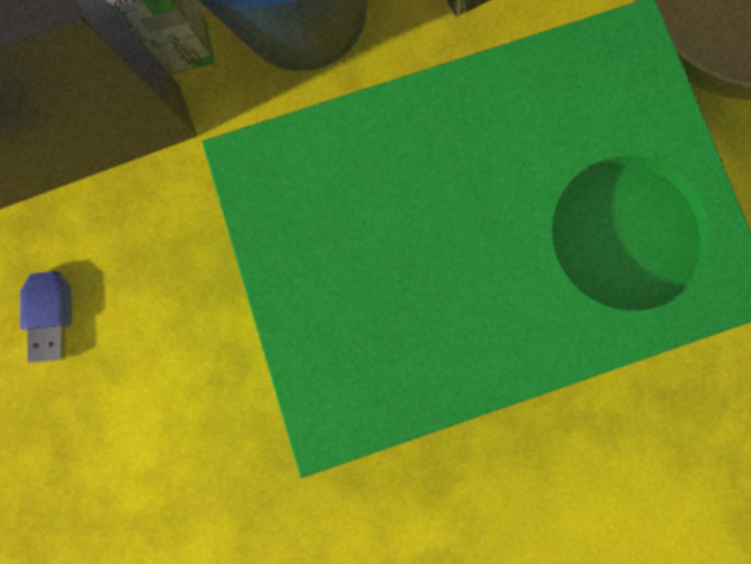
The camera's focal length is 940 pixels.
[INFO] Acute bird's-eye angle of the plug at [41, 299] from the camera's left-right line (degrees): 85°
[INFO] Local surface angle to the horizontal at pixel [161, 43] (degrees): 90°
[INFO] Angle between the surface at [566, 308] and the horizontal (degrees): 0°
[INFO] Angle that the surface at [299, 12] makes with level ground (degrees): 82°
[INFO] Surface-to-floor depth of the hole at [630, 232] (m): 0.011 m
